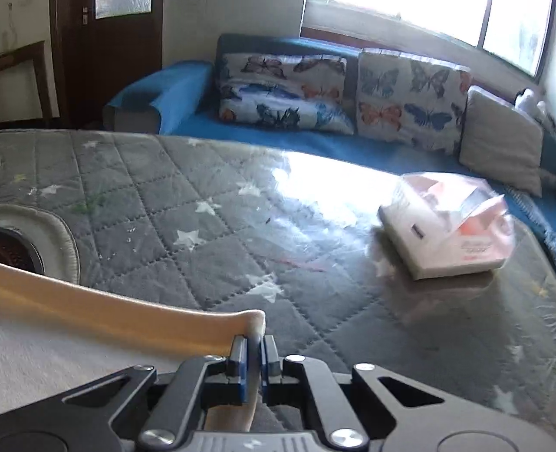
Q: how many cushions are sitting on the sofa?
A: there are three cushions on the sofa.
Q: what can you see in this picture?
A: there's a table with a grey star-patterned cover, a pink and white packet, a beige cloth held by a black gripper, a sofa with cushions, a window and part of a door.
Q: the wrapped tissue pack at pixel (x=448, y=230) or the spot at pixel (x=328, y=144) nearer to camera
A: wrapped tissue pack at pixel (x=448, y=230)
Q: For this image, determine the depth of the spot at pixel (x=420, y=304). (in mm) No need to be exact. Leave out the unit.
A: 223
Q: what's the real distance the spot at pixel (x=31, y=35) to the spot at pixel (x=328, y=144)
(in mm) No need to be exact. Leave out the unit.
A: 2229
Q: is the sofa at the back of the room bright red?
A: no, the sofa is blue.
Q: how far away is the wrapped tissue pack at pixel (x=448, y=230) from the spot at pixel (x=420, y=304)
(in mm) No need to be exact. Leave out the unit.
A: 61
